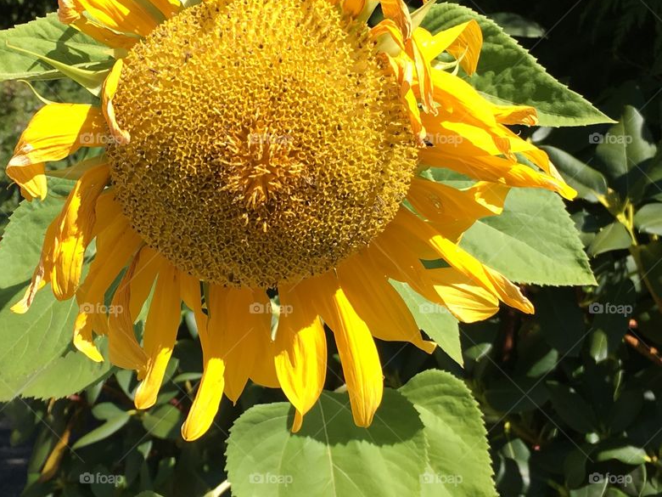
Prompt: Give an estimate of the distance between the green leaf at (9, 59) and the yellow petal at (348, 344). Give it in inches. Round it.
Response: 9

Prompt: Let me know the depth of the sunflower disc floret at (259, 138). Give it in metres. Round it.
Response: 0.52

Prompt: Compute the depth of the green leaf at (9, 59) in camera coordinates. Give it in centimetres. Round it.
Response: 56

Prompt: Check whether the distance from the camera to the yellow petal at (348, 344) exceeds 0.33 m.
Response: yep

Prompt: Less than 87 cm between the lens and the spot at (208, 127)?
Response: yep

